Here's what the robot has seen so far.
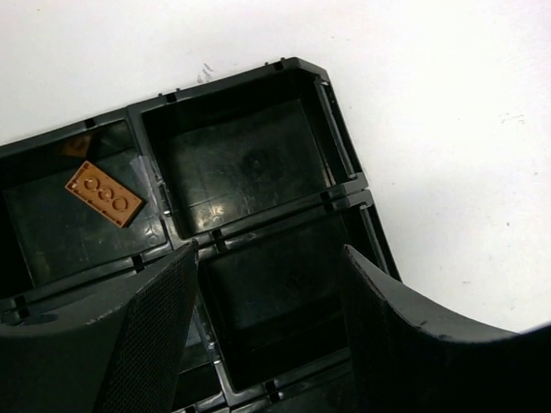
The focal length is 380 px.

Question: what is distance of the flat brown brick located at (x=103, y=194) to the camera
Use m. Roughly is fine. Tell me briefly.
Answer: 0.35 meters, roughly.

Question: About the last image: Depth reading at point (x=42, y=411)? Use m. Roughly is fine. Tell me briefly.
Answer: Its depth is about 0.06 meters.

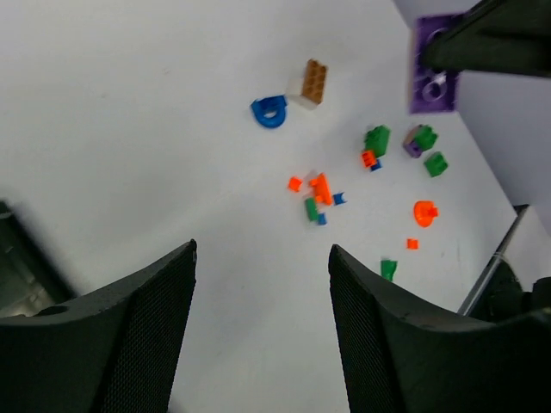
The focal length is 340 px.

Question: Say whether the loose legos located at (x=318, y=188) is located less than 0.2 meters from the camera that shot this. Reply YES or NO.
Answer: NO

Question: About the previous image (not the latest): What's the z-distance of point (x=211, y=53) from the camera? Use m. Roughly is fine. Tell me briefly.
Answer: 0.38 meters from the camera.

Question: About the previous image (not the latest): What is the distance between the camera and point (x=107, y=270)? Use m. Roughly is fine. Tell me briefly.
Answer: Roughly 0.28 meters from the viewpoint.

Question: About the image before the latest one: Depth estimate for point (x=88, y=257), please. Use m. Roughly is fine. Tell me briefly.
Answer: Close to 0.36 meters.

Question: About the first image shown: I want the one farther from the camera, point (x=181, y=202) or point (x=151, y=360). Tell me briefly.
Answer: Point (x=181, y=202) is more distant.

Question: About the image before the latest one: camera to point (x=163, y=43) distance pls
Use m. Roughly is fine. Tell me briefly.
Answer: Roughly 0.38 meters from the viewpoint.

